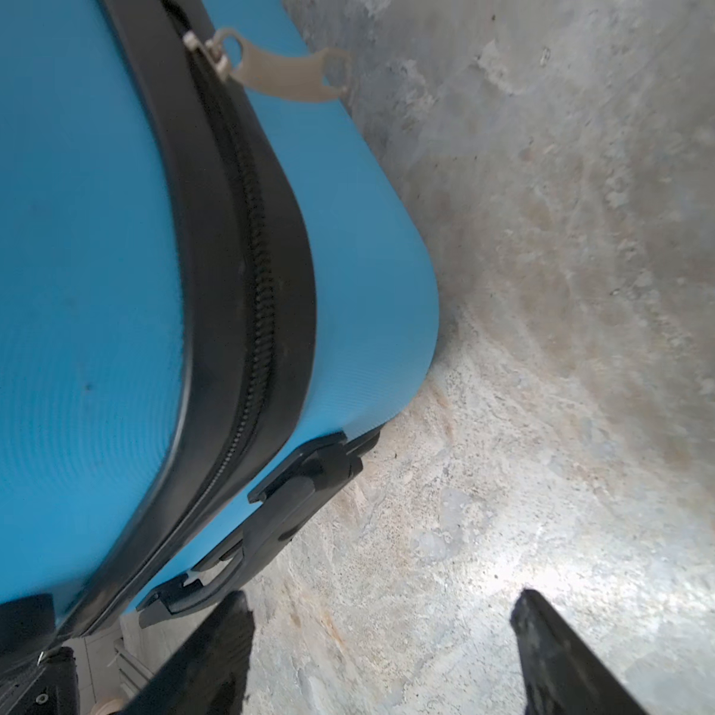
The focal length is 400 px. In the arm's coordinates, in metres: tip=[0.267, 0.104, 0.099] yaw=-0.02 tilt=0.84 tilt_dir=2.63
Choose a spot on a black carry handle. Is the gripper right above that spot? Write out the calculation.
Black carry handle: at (309, 478)
Where the gripper would land: (528, 501)
Error right in the image: about -0.039 m
Error up in the image: about 0.019 m
Image right, in the arm's axes = (cos(yaw), sin(yaw)) = (cos(-0.02), sin(-0.02)) = (1.000, -0.020)
Image up, in the arm's axes = (-sin(yaw), cos(yaw)) = (0.020, 1.000)
Move = error right * image right + error up * image up = -0.039 * (1.000, -0.020) + 0.019 * (0.020, 1.000) = (-0.039, 0.020) m
New position = tip + move = (0.267, 0.104) + (-0.039, 0.020) = (0.228, 0.124) m
Length of the move = sqrt((-0.039)^2 + 0.020^2) = 0.044 m
Lined up (within 0.02 m)? 0.044 >= 0.02, so no
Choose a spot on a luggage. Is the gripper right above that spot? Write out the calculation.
Luggage: at (130, 299)
Where the gripper would land: (528, 501)
Error right in the image: about -0.014 m
Error up in the image: about 0.067 m
Image right, in the arm's axes = (cos(yaw), sin(yaw)) = (cos(-0.02), sin(-0.02)) = (1.000, -0.020)
Image up, in the arm's axes = (-sin(yaw), cos(yaw)) = (0.020, 1.000)
Move = error right * image right + error up * image up = -0.014 * (1.000, -0.020) + 0.067 * (0.020, 1.000) = (-0.013, 0.067) m
New position = tip + move = (0.267, 0.104) + (-0.013, 0.067) = (0.254, 0.171) m
Length of the move = sqrt((-0.013)^2 + 0.067^2) = 0.068 m
Lined up (within 0.02 m)? 0.068 >= 0.02, so no
